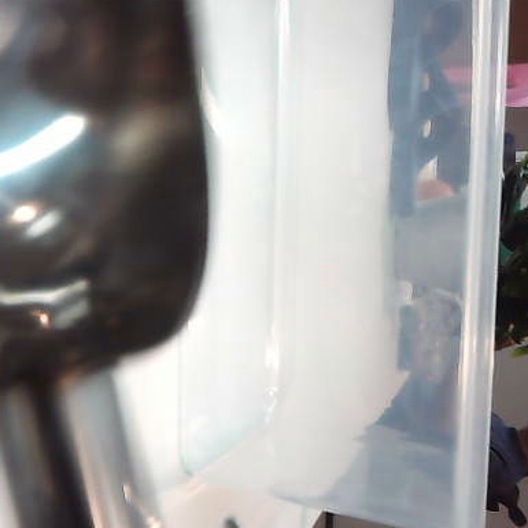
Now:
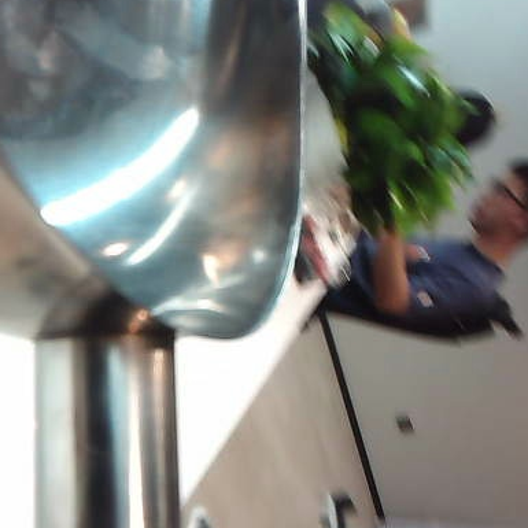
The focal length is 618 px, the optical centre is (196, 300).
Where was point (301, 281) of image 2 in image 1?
[399, 367]
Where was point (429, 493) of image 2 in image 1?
out of view
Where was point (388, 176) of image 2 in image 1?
out of view
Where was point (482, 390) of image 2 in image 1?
out of view
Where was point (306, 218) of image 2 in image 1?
[418, 315]
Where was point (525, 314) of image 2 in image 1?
out of view
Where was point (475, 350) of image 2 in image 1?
hidden
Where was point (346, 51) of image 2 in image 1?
out of view
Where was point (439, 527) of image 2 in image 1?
out of view
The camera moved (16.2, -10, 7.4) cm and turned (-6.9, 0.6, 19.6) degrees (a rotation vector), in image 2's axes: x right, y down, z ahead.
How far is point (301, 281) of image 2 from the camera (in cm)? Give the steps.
In image 1: (399, 367)
Lens distortion: small
Corrected for the turn = (399, 367) rotated by (6.9, -0.6, -19.6) degrees = (390, 223)
Parallax in x = 390 - 301 = 89 px
Pixels from centre = 390 - 196 = 194 px
Depth = (focal length * move right - pixels from centre * move ahead) / parallax = (618 * 16.2 - 194 * 7.4) / 89 = (10011.6 - 1435.6) / 89 = 8576 / 89 = 96.4 cm
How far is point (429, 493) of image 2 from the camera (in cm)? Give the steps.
In image 1: out of view, so can't triangulate
Depth ≈ 403.2 cm
